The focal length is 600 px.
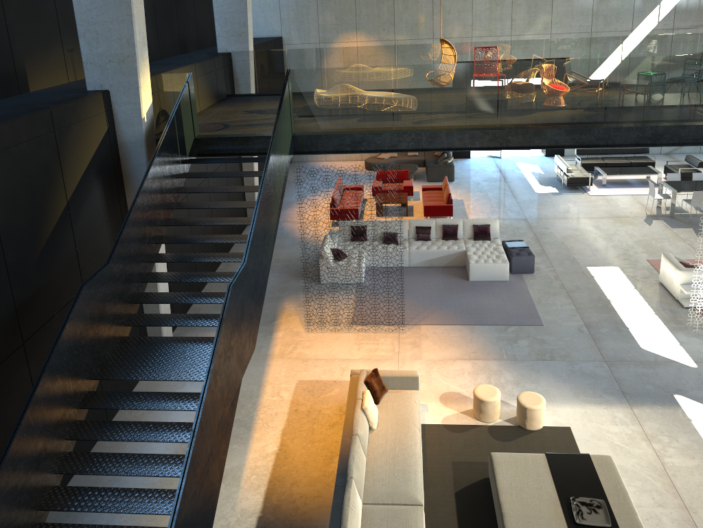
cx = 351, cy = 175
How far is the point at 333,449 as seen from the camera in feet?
27.7

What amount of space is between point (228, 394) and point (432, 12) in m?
17.9

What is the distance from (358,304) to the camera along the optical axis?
12399 mm

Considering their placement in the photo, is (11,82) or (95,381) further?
(11,82)

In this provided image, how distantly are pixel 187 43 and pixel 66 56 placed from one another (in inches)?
240

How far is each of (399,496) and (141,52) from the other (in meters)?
7.18

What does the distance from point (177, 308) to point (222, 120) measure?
3.83m

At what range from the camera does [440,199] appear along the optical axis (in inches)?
685

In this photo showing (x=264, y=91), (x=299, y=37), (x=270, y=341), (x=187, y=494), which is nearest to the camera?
(x=187, y=494)

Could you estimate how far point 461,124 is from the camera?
14.4 m

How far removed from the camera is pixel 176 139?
9.73 m

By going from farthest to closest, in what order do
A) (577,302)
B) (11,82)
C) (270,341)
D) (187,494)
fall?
1. (577,302)
2. (270,341)
3. (11,82)
4. (187,494)

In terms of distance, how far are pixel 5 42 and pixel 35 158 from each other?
260cm

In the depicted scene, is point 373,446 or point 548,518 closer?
point 548,518

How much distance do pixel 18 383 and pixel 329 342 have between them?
213 inches

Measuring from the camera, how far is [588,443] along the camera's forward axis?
834 centimetres

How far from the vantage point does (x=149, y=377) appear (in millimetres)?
7005

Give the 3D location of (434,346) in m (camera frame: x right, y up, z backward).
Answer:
(1.50, -3.05, -10.82)

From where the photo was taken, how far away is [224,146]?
10.5m

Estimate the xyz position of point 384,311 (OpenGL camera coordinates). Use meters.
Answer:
(0.63, -2.57, -11.42)

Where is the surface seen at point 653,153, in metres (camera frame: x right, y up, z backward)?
(11.30, 0.83, -22.56)

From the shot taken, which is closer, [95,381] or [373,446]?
[95,381]

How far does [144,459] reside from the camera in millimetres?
6393
